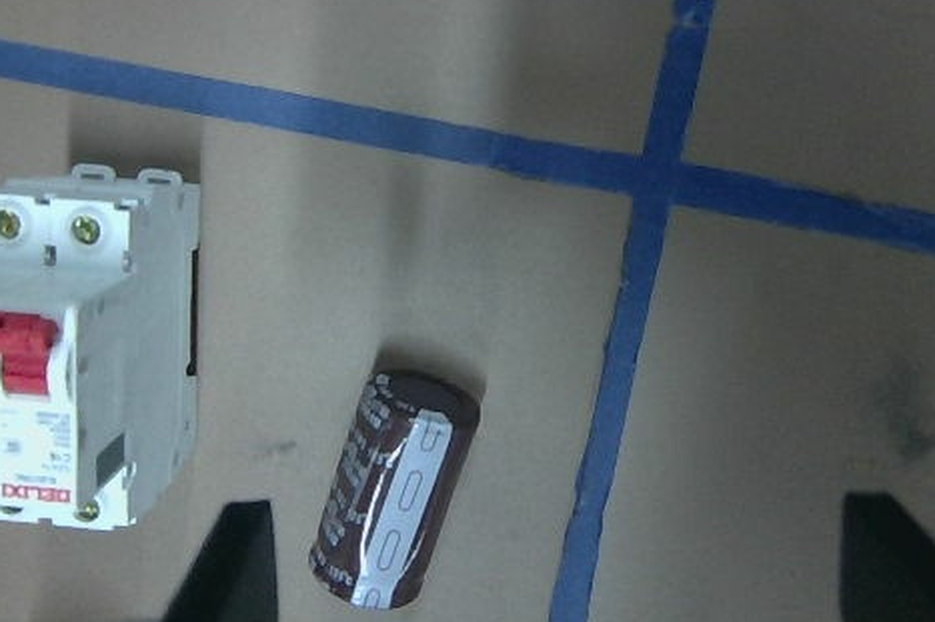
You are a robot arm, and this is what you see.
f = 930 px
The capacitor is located 7 cm from the end effector's fingertips.
